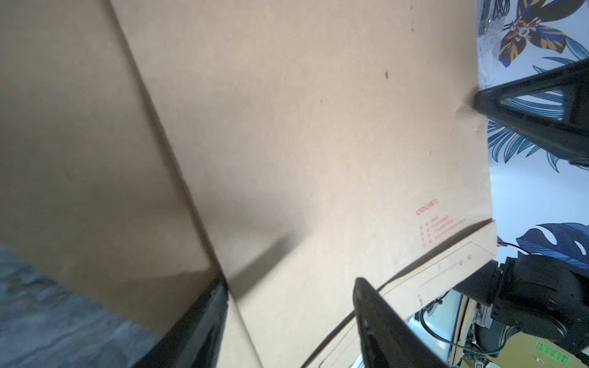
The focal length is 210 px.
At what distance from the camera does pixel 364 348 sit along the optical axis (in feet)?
0.27

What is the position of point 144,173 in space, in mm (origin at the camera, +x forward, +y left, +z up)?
(71, 50, 0)

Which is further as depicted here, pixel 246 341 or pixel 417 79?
pixel 417 79

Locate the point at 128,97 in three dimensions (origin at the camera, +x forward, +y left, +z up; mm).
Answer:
(65, 51, 23)

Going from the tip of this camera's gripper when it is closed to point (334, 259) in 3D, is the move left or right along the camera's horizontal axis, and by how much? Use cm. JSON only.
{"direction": "right", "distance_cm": 2.8}

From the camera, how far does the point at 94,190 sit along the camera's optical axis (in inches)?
2.52

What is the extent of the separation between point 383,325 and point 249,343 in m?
0.07

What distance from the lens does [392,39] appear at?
127mm

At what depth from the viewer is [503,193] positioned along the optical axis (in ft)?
1.63

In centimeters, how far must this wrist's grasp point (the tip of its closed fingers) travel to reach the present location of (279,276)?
1.7

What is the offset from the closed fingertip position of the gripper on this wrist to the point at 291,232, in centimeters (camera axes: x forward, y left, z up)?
(1.5, -0.1, 2.1)

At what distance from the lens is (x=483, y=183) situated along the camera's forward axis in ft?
0.65

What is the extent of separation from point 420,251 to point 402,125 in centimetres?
10.0

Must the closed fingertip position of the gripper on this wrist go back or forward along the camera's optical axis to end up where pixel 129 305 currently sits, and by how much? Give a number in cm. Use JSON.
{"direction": "back", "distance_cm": 2.1}

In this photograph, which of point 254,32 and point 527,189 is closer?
point 254,32

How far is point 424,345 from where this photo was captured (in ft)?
0.20

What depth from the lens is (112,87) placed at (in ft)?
0.21

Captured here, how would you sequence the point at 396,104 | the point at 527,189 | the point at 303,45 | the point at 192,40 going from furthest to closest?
the point at 527,189, the point at 396,104, the point at 303,45, the point at 192,40

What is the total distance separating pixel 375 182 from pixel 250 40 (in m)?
0.10

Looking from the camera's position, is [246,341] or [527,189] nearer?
[246,341]

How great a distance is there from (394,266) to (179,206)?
0.15 m

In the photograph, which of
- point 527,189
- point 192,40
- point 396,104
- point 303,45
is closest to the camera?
point 192,40

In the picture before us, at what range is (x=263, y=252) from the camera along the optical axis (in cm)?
10.3

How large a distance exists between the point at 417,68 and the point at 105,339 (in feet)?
0.68

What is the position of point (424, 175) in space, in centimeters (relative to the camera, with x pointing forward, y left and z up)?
(15.9, -10.4, -0.1)

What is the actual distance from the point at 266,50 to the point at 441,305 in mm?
441

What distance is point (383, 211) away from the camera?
0.14 m
